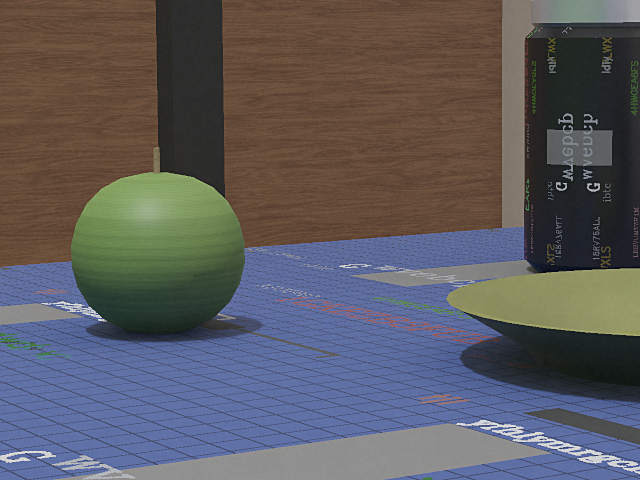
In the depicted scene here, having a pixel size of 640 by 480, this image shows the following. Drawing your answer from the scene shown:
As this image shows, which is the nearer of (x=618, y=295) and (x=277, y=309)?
(x=618, y=295)

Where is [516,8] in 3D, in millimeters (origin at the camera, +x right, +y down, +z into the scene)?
(529, -623, 5082)

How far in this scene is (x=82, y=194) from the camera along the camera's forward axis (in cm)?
432.6

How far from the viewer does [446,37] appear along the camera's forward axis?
196.93 inches

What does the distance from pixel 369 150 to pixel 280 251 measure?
3853 mm

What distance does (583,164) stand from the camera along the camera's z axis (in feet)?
2.917

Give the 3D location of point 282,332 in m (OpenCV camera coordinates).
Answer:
(-0.015, 0.036, 0.745)

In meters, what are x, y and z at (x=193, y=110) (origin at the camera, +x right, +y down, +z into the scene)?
(-0.147, -0.150, 2.191)

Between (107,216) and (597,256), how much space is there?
27.4cm

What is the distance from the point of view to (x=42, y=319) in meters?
0.785

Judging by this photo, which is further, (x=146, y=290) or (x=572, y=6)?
(x=572, y=6)

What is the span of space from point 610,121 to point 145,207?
0.874 ft

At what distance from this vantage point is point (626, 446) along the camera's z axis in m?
0.536

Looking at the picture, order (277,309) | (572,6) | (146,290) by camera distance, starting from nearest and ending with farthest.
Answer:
1. (146,290)
2. (277,309)
3. (572,6)

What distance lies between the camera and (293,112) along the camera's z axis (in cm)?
469.6

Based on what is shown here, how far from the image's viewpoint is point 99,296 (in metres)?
0.724

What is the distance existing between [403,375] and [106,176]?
3.755 meters

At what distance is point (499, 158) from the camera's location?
16.936ft

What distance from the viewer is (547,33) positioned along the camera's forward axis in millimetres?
897

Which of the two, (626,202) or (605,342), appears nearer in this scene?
(605,342)

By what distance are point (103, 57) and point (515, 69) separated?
1.282 metres

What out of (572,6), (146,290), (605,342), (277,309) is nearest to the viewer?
(605,342)
